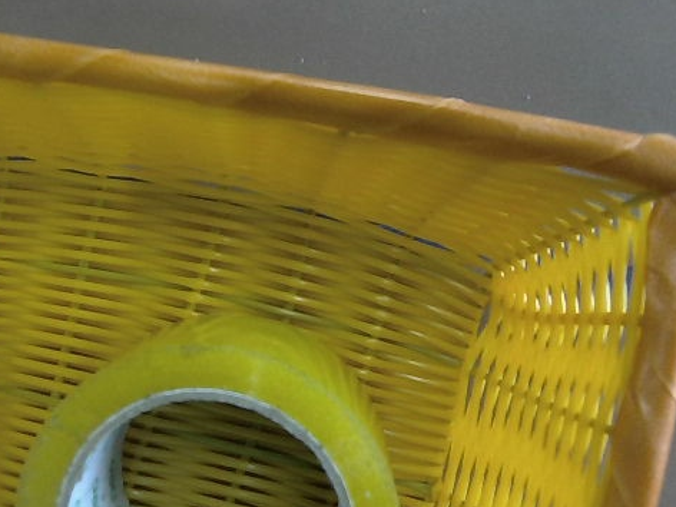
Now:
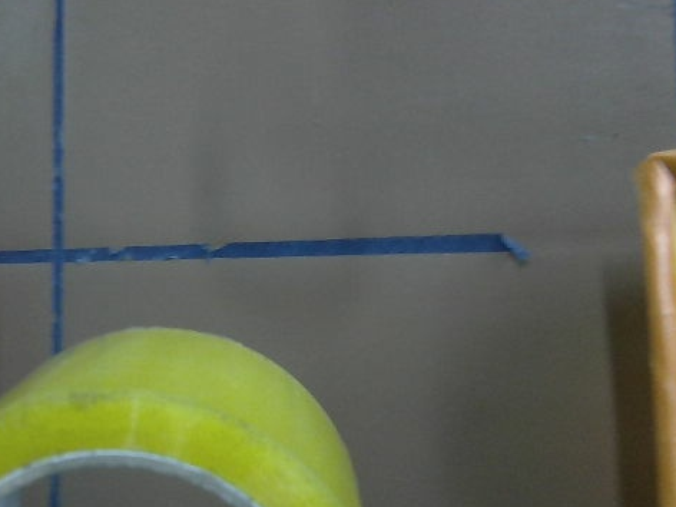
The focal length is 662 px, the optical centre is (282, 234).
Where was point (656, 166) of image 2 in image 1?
out of view
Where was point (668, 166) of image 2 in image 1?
out of view
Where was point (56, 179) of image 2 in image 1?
out of view
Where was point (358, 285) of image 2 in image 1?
out of view
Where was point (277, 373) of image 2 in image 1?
moved
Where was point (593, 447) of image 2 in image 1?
out of view
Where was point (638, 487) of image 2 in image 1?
out of view
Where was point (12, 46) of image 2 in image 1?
out of view
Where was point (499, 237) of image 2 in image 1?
out of view
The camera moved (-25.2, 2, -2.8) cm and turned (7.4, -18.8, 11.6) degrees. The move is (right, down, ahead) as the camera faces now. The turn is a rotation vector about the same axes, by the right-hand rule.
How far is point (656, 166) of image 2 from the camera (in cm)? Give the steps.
Same point in image 1: out of view, so can't triangulate
Depth: about 26.0 cm
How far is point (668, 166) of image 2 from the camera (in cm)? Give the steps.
Same point in image 1: out of view, so can't triangulate
Depth: about 25.9 cm
